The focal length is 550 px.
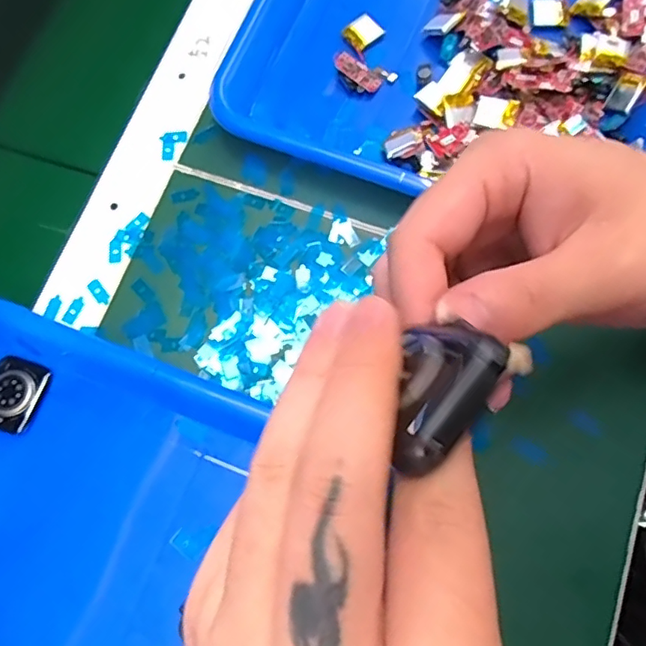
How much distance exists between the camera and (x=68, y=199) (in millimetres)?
339

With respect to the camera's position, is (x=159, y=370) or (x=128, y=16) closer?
(x=159, y=370)

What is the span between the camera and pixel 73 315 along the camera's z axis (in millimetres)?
314

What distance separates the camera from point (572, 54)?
0.329m

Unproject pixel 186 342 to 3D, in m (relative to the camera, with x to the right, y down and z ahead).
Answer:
(-0.077, 0.011, 0.308)

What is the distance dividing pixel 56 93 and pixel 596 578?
1.463ft

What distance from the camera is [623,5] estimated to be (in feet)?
1.096

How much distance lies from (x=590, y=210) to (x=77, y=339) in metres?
0.243

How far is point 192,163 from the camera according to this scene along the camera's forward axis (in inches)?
13.29

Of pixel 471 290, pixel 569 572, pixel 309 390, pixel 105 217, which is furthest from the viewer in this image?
pixel 105 217

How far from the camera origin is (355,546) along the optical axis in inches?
4.06

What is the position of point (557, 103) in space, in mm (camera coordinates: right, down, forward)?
(132, -124, 316)

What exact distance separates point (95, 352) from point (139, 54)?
266mm

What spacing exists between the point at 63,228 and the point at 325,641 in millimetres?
306

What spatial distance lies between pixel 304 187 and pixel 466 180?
0.578 ft

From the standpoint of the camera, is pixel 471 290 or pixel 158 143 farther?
pixel 158 143

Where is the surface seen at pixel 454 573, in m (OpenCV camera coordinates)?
(0.025, 0.049, 0.108)

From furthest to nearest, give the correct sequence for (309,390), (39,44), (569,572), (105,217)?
(39,44) > (105,217) > (569,572) > (309,390)

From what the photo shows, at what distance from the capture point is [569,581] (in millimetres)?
276

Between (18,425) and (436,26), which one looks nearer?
(18,425)

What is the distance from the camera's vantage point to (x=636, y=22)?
0.326 meters

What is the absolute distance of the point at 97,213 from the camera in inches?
13.00

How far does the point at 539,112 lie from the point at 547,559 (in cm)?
24.4
